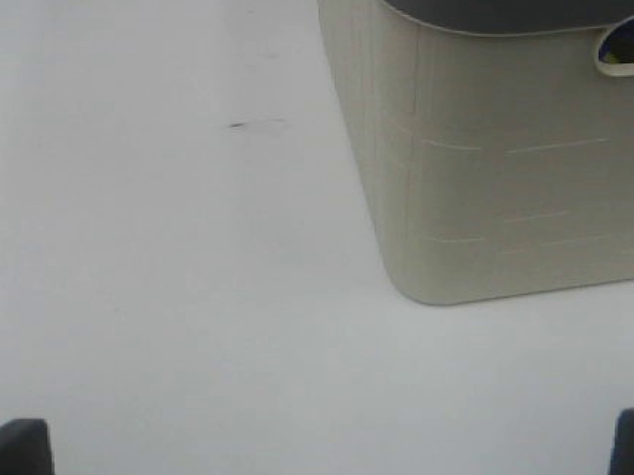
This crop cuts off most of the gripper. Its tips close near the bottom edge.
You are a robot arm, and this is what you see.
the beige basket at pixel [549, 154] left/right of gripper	right
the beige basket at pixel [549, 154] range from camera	343 mm
